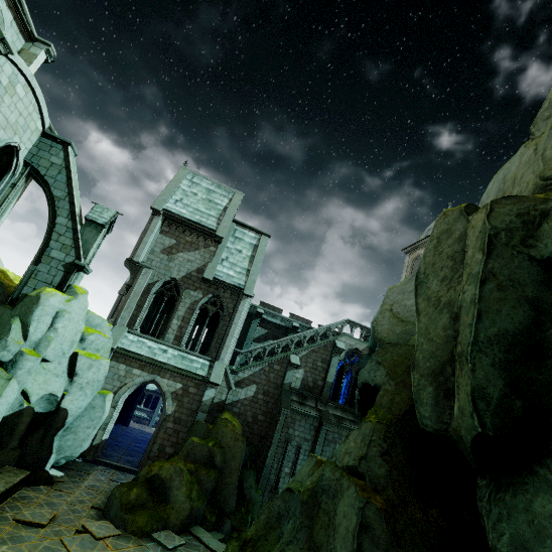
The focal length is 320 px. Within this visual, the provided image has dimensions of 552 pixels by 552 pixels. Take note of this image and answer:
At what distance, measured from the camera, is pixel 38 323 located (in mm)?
13849

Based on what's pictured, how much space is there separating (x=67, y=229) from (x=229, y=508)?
53.7 ft

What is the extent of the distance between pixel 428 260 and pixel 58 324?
15.3 m

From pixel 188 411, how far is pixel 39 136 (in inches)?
691

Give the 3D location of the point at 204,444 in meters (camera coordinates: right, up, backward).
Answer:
(-3.79, -9.00, -16.75)

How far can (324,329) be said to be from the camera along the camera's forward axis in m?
25.3

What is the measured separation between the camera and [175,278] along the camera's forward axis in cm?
2260

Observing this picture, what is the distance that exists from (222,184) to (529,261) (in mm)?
24962

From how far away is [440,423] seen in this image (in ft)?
20.1

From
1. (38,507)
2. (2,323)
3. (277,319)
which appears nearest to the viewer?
(38,507)

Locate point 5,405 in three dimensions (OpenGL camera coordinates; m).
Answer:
(-10.59, -5.09, -12.39)

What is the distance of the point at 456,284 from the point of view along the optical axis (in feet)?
23.1

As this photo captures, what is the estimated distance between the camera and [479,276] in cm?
585

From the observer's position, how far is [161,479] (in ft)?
45.7

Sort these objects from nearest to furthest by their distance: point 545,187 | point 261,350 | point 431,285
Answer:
1. point 545,187
2. point 431,285
3. point 261,350

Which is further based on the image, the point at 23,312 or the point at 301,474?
the point at 23,312

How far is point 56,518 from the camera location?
1147cm

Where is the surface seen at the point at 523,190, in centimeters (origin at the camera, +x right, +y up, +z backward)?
(530, 181, -701)

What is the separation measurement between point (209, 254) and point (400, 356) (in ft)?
55.9

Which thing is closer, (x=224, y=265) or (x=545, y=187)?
(x=545, y=187)

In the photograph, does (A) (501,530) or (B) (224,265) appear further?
(B) (224,265)

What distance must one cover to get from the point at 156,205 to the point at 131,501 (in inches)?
693

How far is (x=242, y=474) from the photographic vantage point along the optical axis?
17744 mm
